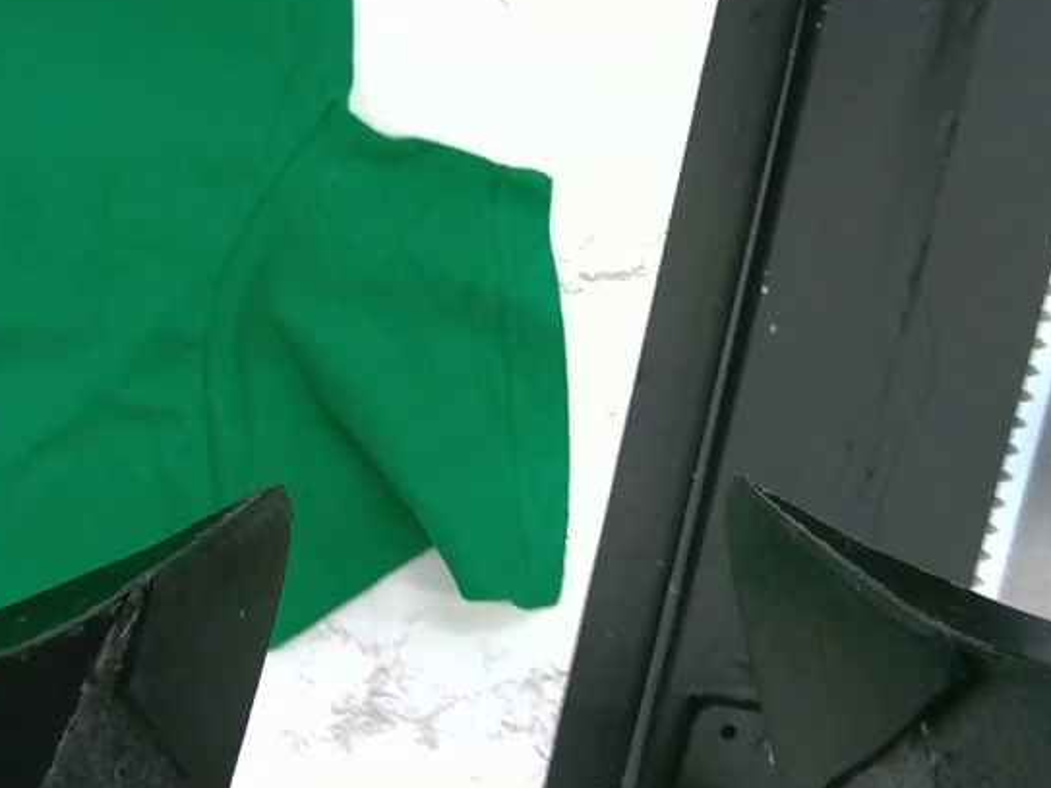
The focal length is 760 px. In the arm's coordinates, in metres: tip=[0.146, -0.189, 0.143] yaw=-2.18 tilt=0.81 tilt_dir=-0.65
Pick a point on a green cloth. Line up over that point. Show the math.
Green cloth: at (177, 289)
Going straight down, the gripper lands at: (494, 433)
Offset right in the picture ≈ -0.112 m
Offset up in the picture ≈ 0.052 m
Picture right, in the arm's axes = (cos(yaw), sin(yaw)) = (cos(-2.18), sin(-2.18)) = (-0.572, -0.820)
Picture up, in the arm's axes = (-sin(yaw), cos(yaw)) = (0.820, -0.572)
Move = offset right × picture right + offset up × picture up = -0.112 × (-0.572, -0.820) + 0.052 × (0.820, -0.572) = (0.107, 0.062) m
Goal = tip + move = (0.146, -0.189) + (0.107, 0.062) = (0.253, -0.127) m
Distance to move = √(0.107² + 0.062²) = 0.124 m
Already lined up (within 0.02 m)? 0.124 ≥ 0.02, so no
